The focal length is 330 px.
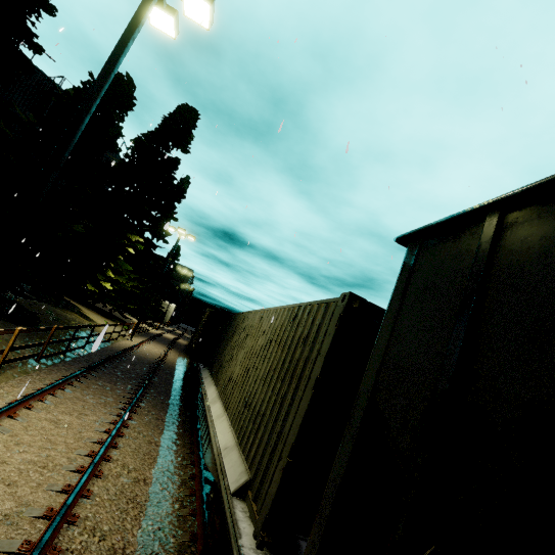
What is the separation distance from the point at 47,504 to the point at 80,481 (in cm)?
49

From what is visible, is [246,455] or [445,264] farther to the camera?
[246,455]

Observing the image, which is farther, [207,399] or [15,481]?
[207,399]

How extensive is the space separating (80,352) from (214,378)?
29.4 ft

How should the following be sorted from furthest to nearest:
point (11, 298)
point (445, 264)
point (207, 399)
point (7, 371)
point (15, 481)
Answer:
point (11, 298)
point (7, 371)
point (207, 399)
point (15, 481)
point (445, 264)

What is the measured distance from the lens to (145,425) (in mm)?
9168

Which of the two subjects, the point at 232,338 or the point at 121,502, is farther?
the point at 232,338

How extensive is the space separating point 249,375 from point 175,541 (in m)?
2.78

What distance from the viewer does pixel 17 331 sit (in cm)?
906

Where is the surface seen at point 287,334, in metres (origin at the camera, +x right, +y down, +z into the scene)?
(0.16, 0.93, 5.11)

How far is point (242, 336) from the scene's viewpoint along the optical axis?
8805 millimetres

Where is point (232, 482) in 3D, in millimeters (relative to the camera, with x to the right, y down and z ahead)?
(-565, 2607, 3990)

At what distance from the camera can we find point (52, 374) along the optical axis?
34.6 ft

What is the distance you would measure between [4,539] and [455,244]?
574 cm

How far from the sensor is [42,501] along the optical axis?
4.64 m

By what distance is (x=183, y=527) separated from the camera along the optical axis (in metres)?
5.23

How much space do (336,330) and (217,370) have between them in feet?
26.5

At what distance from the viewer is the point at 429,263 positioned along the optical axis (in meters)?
2.07

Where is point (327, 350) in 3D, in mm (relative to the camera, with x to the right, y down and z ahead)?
(532, 785, 3409)

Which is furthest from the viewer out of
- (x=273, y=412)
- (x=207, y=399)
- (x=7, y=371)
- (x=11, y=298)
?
(x=11, y=298)

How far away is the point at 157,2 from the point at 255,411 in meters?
9.49

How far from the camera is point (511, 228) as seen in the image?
1.59 m

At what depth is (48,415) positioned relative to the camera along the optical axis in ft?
24.4
